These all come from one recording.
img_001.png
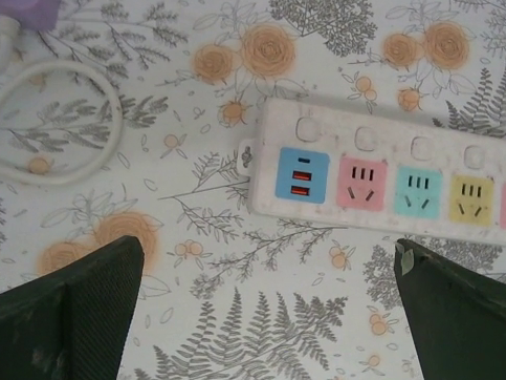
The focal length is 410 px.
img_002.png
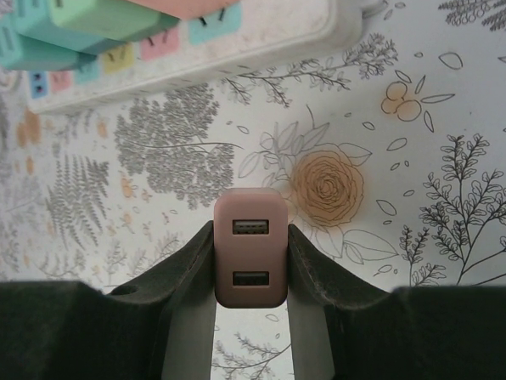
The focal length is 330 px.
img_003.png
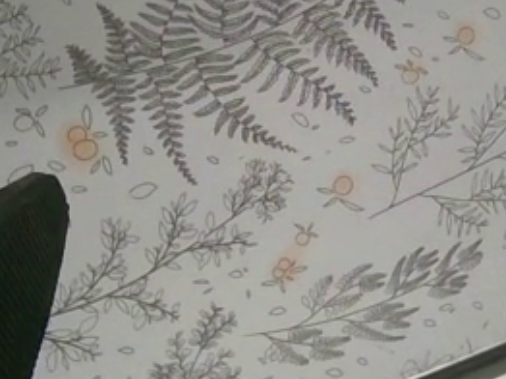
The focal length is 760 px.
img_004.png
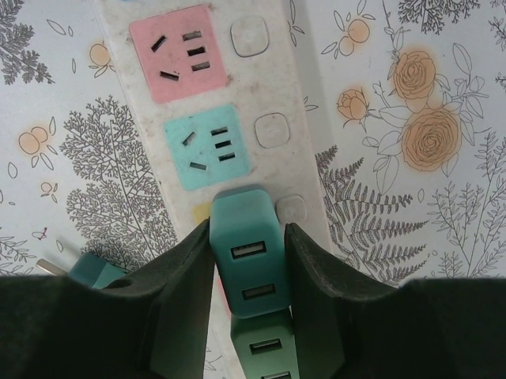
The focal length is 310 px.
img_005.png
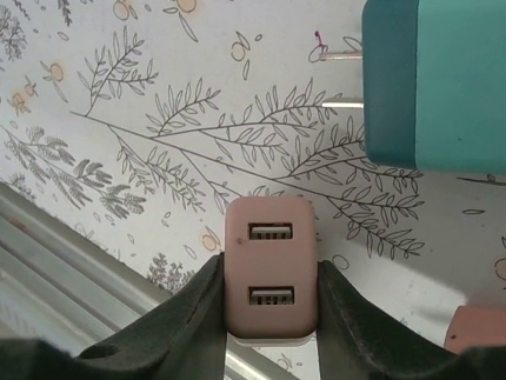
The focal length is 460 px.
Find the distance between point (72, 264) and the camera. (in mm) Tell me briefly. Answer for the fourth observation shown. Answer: Roughly 184 mm.
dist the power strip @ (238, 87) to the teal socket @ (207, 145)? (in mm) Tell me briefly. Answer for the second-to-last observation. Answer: approx 30 mm
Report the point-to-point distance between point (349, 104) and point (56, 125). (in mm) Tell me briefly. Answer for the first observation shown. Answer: Estimated: 211 mm.
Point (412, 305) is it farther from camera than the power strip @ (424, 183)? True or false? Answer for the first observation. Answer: false
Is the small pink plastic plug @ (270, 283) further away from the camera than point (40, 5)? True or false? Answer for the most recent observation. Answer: false
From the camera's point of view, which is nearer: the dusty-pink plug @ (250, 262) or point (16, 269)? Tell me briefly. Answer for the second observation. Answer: the dusty-pink plug @ (250, 262)
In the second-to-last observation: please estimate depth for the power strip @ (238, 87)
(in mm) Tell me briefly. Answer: 139 mm.
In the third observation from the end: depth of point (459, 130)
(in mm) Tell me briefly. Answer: About 334 mm from the camera.
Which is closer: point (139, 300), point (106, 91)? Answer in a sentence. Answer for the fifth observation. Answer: That would be point (106, 91).
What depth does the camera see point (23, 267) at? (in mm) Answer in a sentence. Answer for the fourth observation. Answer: It's roughly 180 mm from the lens.
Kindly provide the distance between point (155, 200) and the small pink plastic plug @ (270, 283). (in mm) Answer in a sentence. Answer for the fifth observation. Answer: My estimate is 101 mm.
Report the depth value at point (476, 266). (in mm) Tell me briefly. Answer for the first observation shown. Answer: Close to 320 mm.
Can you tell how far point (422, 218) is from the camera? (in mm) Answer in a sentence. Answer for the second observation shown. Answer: Its depth is about 139 mm.
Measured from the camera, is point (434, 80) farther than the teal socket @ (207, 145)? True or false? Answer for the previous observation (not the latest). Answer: true
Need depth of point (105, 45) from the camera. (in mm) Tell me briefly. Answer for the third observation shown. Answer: Estimated at 288 mm.
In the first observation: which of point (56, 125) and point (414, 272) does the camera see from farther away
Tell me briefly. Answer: point (56, 125)
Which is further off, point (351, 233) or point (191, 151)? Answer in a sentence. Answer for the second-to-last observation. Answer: Point (351, 233) is farther.
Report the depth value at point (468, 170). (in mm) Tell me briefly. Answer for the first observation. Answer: Roughly 290 mm from the viewpoint.
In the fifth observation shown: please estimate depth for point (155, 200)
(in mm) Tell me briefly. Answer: About 214 mm from the camera.
